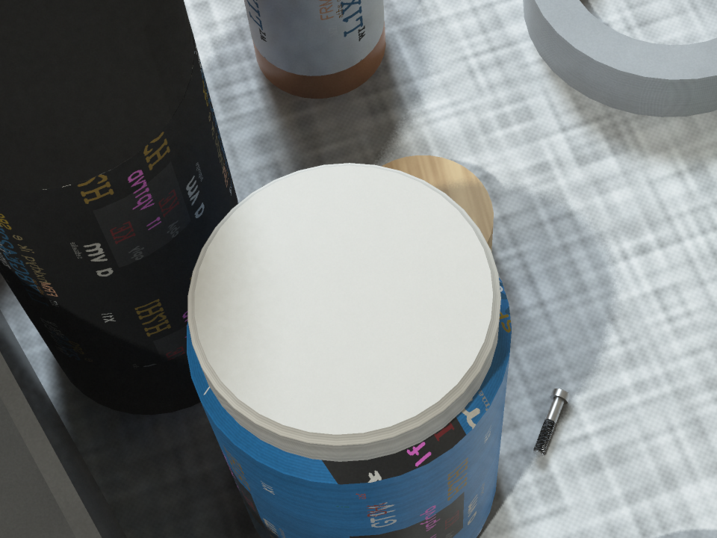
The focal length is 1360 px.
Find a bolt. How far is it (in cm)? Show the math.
Position in the image: (550, 420)
Edge pixels: (536, 454), (562, 389)
Size in the image = √((562 − 536)² + (454 − 389)²) = 70 px
Physical size ≈ 2.4 cm
Distance = focal length × physical size / size in the image = 1360 × 2.4 / 70 = 46.6 cm
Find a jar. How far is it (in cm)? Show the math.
Position in the image: (352, 356)
Edge pixels: (187, 350), (509, 350)
Size in the image = 509 − 187 = 322 px
Physical size ≈ 8.2 cm
Distance = focal length × physical size / size in the image = 1360 × 8.2 / 322 = 34.6 cm
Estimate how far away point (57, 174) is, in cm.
32.6
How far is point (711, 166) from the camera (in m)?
0.497
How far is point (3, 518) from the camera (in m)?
0.447
